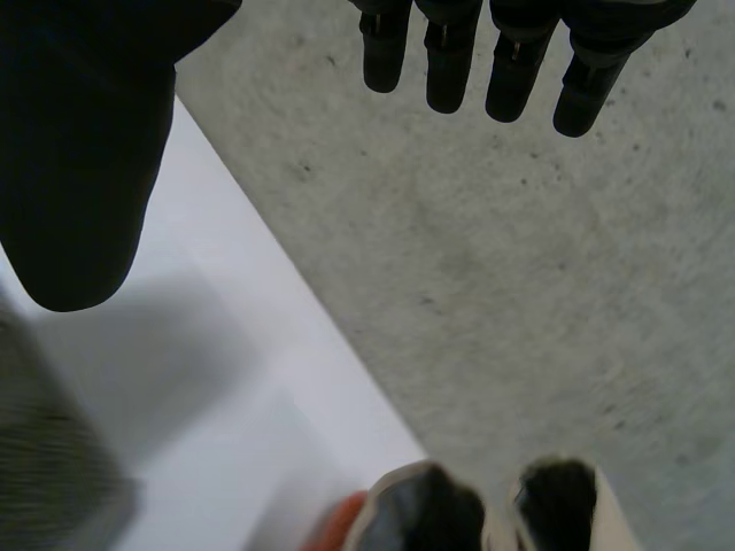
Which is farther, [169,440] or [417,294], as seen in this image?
[417,294]

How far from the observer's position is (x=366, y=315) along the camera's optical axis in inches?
20.88

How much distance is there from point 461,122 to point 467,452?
0.379 meters

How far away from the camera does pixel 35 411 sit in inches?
7.53

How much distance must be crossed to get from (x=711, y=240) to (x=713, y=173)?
65 millimetres

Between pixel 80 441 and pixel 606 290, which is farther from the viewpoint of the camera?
pixel 606 290

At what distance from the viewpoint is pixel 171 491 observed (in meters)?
0.224

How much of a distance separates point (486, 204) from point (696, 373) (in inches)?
11.17

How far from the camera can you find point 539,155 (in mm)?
462

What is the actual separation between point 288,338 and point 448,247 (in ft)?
0.656

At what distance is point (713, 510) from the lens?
1.625 ft

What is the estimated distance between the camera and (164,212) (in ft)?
1.199

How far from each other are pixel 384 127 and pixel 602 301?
0.973ft

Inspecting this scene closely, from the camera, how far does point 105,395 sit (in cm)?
22.3

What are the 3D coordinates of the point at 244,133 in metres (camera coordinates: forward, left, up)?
(0.517, 0.137, 0.158)

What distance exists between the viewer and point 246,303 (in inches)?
15.41

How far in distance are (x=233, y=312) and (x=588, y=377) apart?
384 mm

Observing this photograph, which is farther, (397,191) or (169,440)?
(397,191)

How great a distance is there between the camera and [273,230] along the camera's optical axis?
0.531 m

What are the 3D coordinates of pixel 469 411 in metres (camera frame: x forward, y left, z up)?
(0.529, -0.124, -0.164)

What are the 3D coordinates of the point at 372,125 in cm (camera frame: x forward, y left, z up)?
(48.8, -1.0, 15.8)
